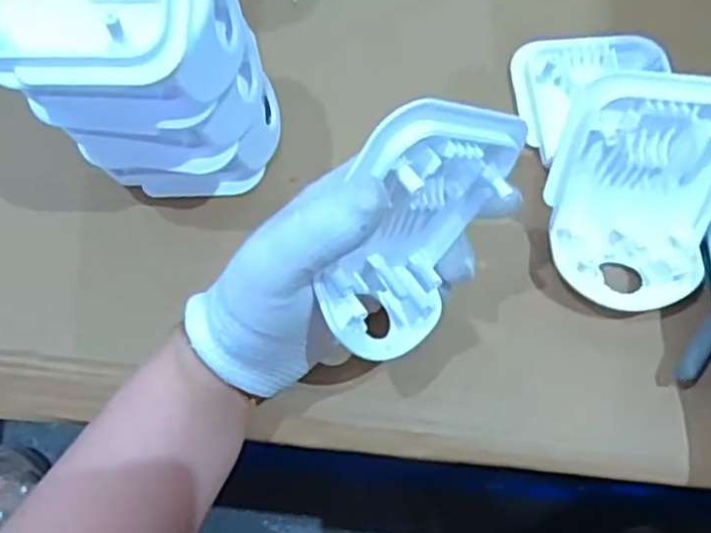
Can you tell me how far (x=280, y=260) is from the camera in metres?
0.269

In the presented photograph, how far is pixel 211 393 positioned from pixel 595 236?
0.212 metres

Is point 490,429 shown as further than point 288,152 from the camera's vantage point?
No

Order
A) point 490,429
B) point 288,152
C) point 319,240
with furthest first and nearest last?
1. point 288,152
2. point 490,429
3. point 319,240

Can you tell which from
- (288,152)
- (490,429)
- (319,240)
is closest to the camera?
(319,240)

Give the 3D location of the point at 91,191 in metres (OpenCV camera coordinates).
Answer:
(-0.145, -0.040, 0.382)

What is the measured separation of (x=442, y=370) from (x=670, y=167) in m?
0.146

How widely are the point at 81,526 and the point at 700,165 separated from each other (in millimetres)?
337

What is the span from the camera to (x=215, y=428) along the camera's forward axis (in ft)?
1.037

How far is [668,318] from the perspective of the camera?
38.8cm

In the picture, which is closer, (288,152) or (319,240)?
(319,240)

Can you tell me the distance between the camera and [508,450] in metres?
0.357

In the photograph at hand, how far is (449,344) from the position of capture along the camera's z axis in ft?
1.231

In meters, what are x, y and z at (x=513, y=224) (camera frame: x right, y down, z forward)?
(0.082, -0.020, 0.396)

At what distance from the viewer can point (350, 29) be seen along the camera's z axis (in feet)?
1.464

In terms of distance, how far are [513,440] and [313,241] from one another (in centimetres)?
16.7

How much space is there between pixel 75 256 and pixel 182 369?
0.354 ft

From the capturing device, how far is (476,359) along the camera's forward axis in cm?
37.3

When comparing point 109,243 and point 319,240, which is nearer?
point 319,240

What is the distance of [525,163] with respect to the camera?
0.415 metres

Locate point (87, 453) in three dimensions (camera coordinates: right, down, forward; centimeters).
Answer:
(-12.4, 8.7, 30.8)

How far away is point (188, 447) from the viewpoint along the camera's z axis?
309 mm

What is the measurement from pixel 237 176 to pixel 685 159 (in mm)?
223
